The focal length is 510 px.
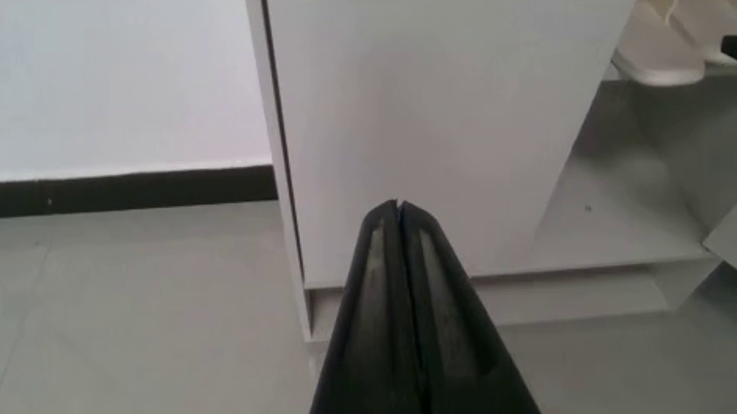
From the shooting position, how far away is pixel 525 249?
49.5 cm

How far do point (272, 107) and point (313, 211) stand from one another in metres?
0.108

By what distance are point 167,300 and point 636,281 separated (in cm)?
59.2

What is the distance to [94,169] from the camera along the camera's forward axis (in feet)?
2.125

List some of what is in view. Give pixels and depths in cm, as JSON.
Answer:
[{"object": "slippers", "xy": [680, 16], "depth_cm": 45.5}]

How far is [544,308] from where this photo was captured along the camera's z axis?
62.0 cm

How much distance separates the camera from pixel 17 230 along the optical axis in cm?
67.6

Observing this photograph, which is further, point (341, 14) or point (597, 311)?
point (597, 311)

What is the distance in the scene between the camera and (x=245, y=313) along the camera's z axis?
61.1cm

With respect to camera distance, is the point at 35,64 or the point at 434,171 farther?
the point at 35,64

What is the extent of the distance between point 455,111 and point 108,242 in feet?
1.722

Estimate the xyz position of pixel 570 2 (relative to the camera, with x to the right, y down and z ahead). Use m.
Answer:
(0.121, -0.123, 0.314)

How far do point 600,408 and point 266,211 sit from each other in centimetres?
48.5

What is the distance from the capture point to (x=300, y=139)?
1.173 ft

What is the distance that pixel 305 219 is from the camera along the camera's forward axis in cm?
41.8

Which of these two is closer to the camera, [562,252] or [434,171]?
[434,171]

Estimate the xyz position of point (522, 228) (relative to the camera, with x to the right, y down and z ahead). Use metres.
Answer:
(0.141, 0.021, 0.469)

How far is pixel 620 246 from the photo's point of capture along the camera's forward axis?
53.1 cm
